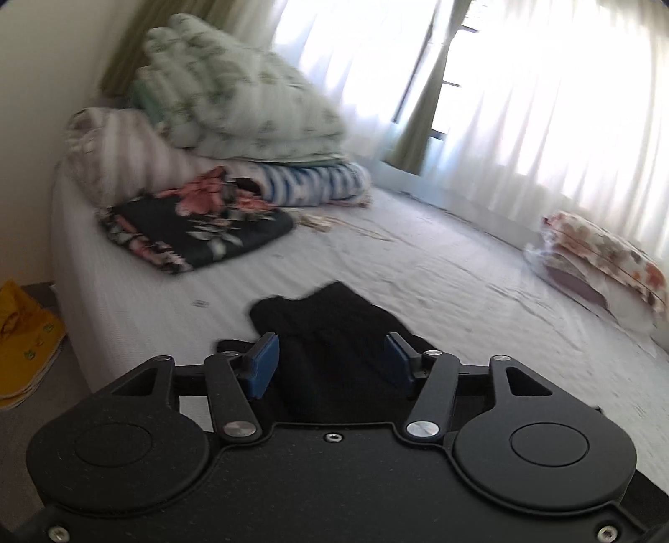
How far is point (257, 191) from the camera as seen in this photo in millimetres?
550

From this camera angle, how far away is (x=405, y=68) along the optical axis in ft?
5.178

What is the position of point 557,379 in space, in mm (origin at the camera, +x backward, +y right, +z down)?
(-363, 344, 182)

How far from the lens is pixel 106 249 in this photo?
300 millimetres

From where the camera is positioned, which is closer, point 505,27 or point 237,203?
point 237,203

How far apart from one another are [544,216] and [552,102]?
0.666 m

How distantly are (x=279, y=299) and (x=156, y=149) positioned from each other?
0.360 m

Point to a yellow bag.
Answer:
(25, 334)

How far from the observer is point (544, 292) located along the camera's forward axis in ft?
2.892

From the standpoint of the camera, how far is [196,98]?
17.27 inches

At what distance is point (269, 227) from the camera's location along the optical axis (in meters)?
0.482

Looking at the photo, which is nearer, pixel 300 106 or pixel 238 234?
pixel 238 234

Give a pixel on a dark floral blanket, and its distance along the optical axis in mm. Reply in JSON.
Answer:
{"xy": [197, 226], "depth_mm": 402}

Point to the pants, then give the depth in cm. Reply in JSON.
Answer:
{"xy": [330, 326], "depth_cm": 27.8}

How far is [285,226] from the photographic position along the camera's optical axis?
1.703 ft

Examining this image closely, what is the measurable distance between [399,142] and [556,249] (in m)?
1.032

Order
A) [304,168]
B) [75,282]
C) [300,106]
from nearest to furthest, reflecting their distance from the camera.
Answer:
[75,282] → [300,106] → [304,168]

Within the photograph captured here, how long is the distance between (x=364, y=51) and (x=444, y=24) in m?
0.728

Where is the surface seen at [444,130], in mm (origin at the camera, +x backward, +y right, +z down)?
(-1675, 664, -785)

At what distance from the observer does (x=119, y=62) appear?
1.698 feet
